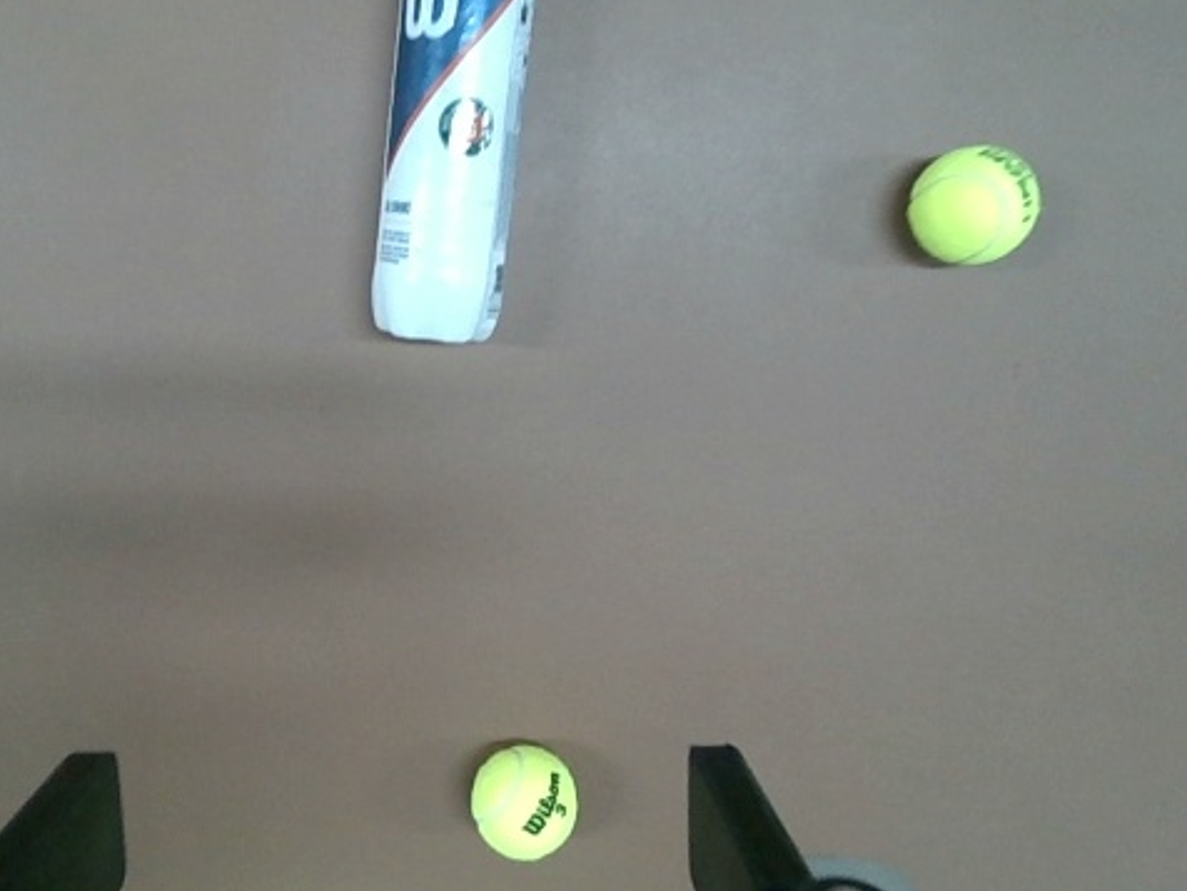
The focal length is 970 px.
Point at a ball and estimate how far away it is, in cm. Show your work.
Position in the image: (976, 195)
Edge pixels: (975, 148), (975, 263)
Span in the image = 263 − 148 = 115 px
Physical span ≈ 6.4 cm
Distance from the camera = focal length × physical span / span in the image = 970 × 6.4 / 115 = 54.0 cm
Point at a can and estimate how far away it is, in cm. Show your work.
Position in the image: (467, 8)
Edge pixels: (390, 132), (517, 145)
Span in the image = √((517 − 390)² + (145 − 132)²) = 128 px
Physical span ≈ 6.9 cm
Distance from the camera = focal length × physical span / span in the image = 970 × 6.9 / 128 = 52.3 cm
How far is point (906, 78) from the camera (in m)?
0.572
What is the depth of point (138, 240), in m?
0.589
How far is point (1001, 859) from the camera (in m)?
0.667
